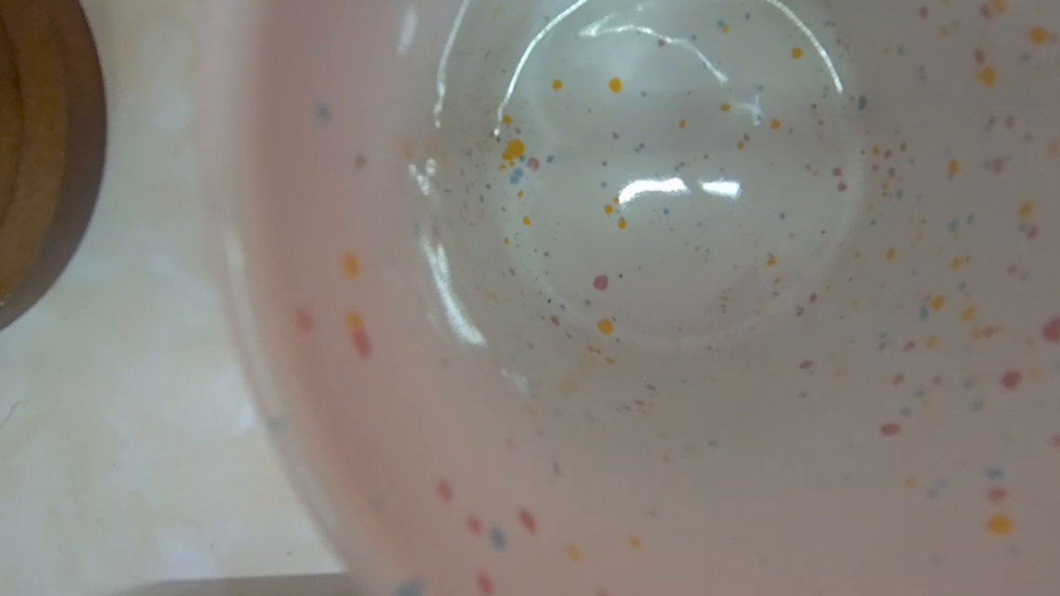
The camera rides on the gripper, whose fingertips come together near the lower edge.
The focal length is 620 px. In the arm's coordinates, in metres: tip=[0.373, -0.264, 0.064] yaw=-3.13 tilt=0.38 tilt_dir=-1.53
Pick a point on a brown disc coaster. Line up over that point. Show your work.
Brown disc coaster: at (50, 93)
Where the gripper would land: (555, 445)
Offset right in the picture ≈ -0.104 m
Offset up in the picture ≈ 0.075 m
Picture right, in the arm's axes = (cos(yaw), sin(yaw)) = (cos(-3.13), sin(-3.13)) = (-1.000, -0.012)
Picture up, in the arm's axes = (-sin(yaw), cos(yaw)) = (0.012, -1.000)
Move = offset right × picture right + offset up × picture up = -0.104 × (-1.000, -0.012) + 0.075 × (0.012, -1.000) = (0.105, -0.074) m
Target = tip + move = (0.373, -0.264) + (0.105, -0.074) = (0.478, -0.338) m
Distance to move = √(0.105² + (-0.074)²) = 0.128 m
Lined up to begin with (within 0.02 m)? 0.128 ≥ 0.02, so no
